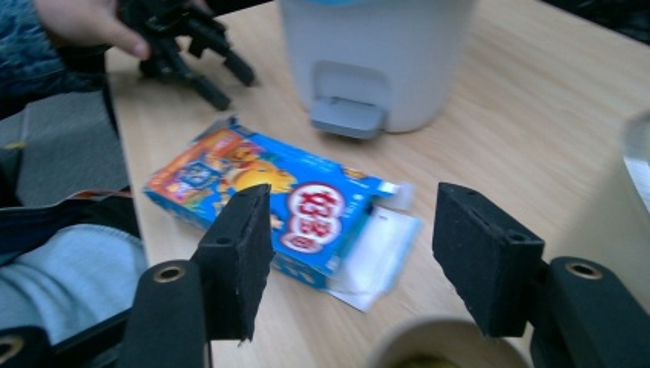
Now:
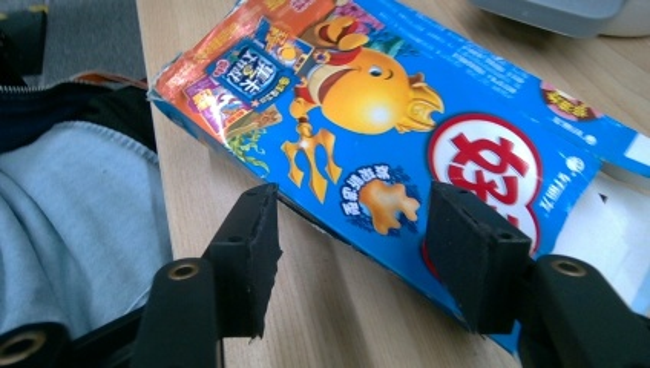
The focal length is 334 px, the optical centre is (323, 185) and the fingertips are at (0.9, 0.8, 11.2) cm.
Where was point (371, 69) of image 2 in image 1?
[259, 169]
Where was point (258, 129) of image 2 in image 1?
[201, 198]
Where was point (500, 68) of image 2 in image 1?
[324, 162]
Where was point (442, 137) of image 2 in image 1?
[294, 193]
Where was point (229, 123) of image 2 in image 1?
[186, 196]
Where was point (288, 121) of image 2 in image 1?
[216, 193]
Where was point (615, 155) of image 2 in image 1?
[375, 190]
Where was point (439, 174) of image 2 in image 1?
[292, 209]
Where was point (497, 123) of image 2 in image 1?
[322, 185]
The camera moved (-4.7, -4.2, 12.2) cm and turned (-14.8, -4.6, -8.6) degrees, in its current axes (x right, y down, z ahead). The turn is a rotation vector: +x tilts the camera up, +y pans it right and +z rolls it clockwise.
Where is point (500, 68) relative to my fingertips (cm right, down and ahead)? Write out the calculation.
Match in image 1: (324, 162)
Lens distortion: small
Corrected for the turn = (324, 162) rotated by (14.8, 4.6, 8.6) degrees = (362, 74)
Shift in x = 362 - 500 = -138 px
Pixels from centre = 362 - 323 = 39 px
Depth = (focal length * move right - pixels from centre * move ahead) / shift = (334 * (-4.7) - 39 * 12.2) / (-138) = (-1569.8 - 475.8) / (-138) = -2045.6 / (-138) = 14.8 cm
Right of the camera = (x - centre x) * depth / focal length = (500 - 323) * 14.8 / 334 = 7.8 cm
Down from the camera = (y - centre y) * depth / focal length = (68 - 185) * 14.8 / 334 = -5.2 cm
Offset = (right, down, depth) - fingertips = (7.8, -5.2, 14.8) - (0.9, 0.8, 11.2) = (6.9, -6.0, 3.6) cm
Between the fingers? no
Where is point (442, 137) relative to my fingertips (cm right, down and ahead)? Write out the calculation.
Match in image 1: (294, 193)
Lens distortion: small
Corrected for the turn = (294, 193) rotated by (14.8, 4.6, 8.6) degrees = (326, 103)
Shift in x = 326 - 442 = -116 px
Pixels from centre = 326 - 323 = 3 px
Depth = (focal length * move right - pixels from centre * move ahead) / shift = (334 * (-4.7) - 3 * 12.2) / (-116) = (-1569.8 - 36.6) / (-116) = -1606.4 / (-116) = 13.8 cm
Right of the camera = (x - centre x) * depth / focal length = (442 - 323) * 13.8 / 334 = 4.9 cm
Down from the camera = (y - centre y) * depth / focal length = (137 - 185) * 13.8 / 334 = -2.0 cm
Offset = (right, down, depth) - fingertips = (4.9, -2.0, 13.8) - (0.9, 0.8, 11.2) = (4.0, -2.8, 2.6) cm
Between the fingers? no
